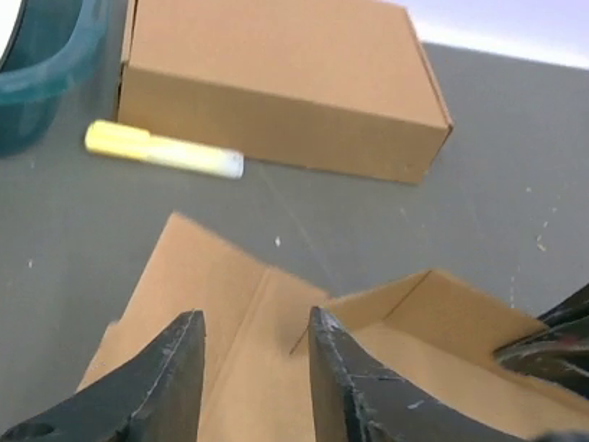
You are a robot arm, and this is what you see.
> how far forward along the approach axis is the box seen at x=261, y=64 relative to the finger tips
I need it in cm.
30.6 cm.
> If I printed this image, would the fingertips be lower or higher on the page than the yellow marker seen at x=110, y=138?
Lower.
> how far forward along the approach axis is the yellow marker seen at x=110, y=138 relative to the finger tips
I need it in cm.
24.2 cm.
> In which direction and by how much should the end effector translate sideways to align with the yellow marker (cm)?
Left: 10.5 cm.
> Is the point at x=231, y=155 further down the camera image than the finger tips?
No.
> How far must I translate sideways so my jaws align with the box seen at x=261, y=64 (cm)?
Right: 0.4 cm.
